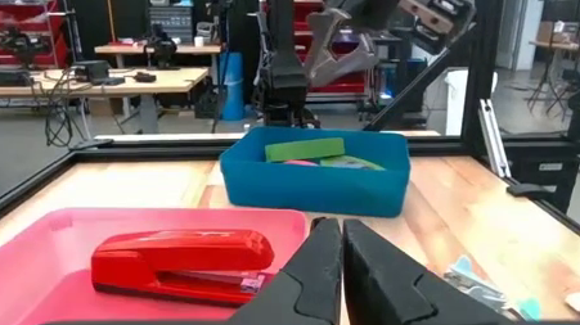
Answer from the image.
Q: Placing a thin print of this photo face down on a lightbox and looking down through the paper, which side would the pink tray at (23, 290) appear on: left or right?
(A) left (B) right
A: (B) right
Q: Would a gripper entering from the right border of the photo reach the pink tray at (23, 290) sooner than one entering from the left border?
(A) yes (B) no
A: (B) no
